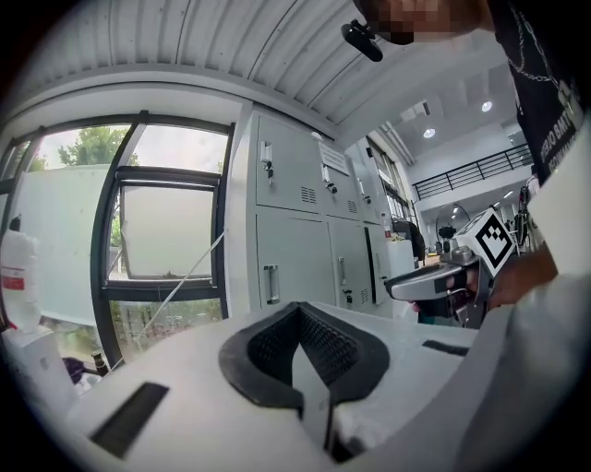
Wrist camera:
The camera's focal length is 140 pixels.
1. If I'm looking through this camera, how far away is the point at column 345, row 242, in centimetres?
Maybe 59.9 centimetres.
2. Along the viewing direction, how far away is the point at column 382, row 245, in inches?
Depth: 32.0 inches.
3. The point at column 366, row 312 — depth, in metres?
I'd estimate 0.602 metres.
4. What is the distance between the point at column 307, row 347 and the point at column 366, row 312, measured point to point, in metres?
I get 0.684 metres.
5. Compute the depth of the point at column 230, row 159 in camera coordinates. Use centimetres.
It's 103.7 centimetres away.
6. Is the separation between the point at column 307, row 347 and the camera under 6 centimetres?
no
